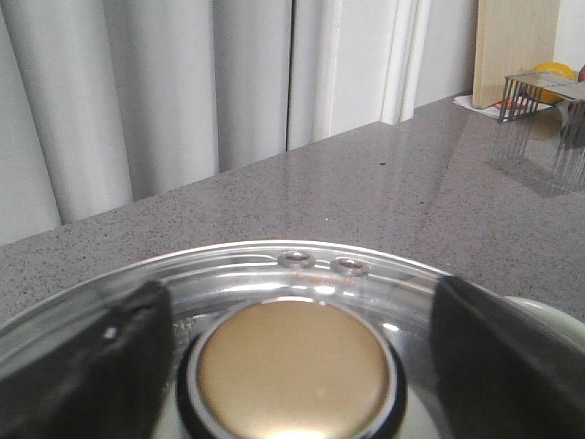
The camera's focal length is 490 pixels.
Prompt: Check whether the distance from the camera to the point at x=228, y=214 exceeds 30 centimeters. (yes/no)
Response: Yes.

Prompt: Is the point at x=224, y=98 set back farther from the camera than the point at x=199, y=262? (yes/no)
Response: Yes.

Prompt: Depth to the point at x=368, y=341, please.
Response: It's 10.3 centimeters away.

